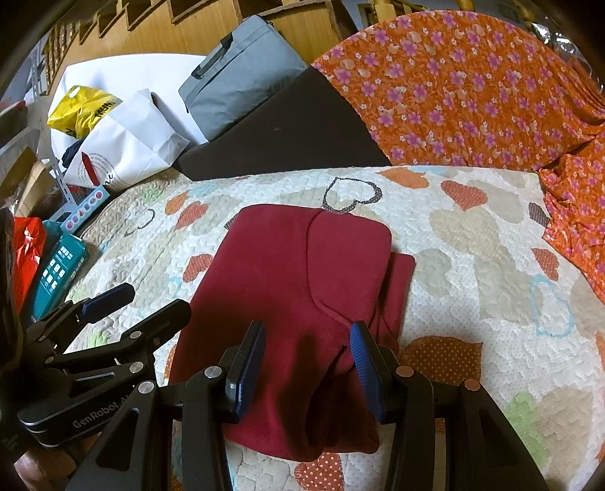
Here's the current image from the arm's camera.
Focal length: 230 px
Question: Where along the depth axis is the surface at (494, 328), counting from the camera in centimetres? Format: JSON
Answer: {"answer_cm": 17.1}

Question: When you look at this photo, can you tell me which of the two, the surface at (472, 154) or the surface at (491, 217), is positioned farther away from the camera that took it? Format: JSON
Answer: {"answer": "surface at (472, 154)"}

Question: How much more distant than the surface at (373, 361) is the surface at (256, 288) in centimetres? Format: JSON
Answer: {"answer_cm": 12.1}

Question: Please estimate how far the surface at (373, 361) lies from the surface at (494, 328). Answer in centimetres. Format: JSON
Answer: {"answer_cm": 19.1}

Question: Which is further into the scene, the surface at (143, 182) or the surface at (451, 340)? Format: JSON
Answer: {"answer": "surface at (143, 182)"}

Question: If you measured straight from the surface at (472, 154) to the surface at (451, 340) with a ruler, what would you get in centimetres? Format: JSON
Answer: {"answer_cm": 43.1}

